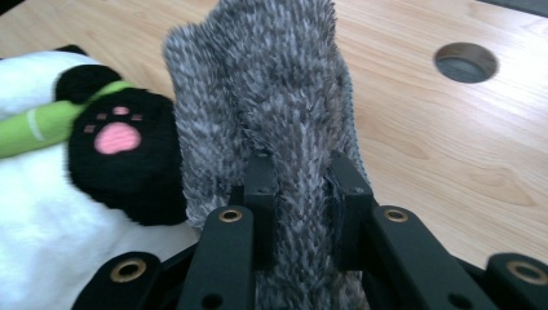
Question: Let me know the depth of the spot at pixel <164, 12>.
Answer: That's 34.4 centimetres.

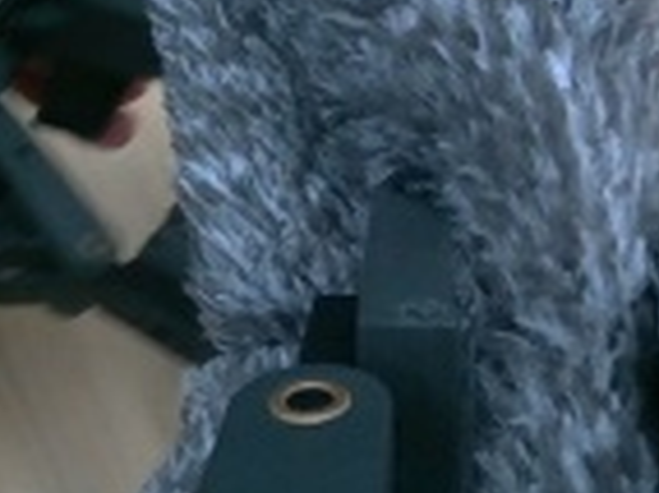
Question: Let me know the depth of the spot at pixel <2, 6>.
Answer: That's 21.4 centimetres.

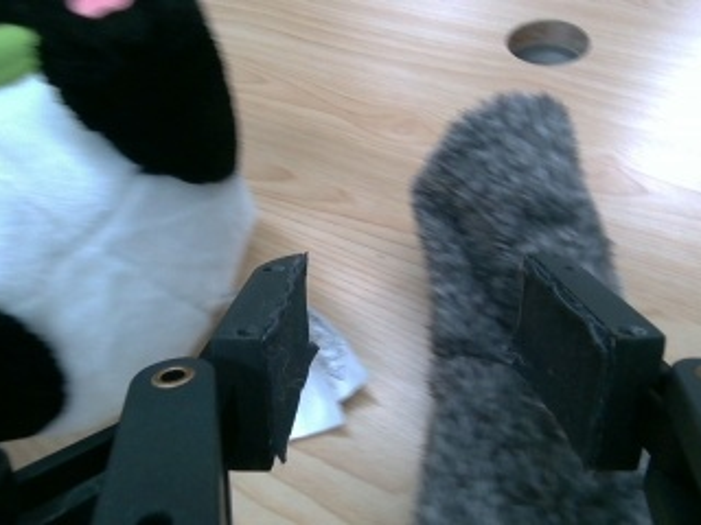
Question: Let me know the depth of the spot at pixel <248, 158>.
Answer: That's 26.9 centimetres.

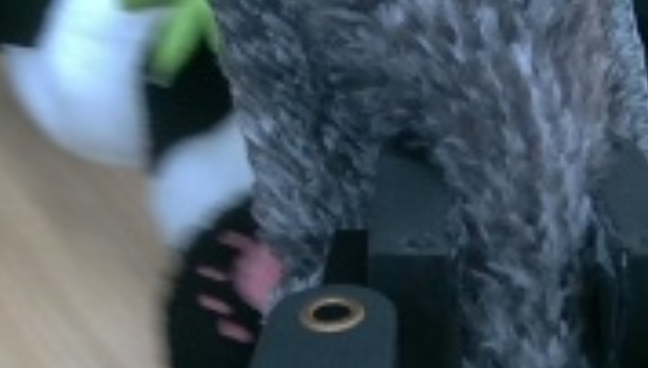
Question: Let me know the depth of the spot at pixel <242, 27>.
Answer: That's 10.5 centimetres.

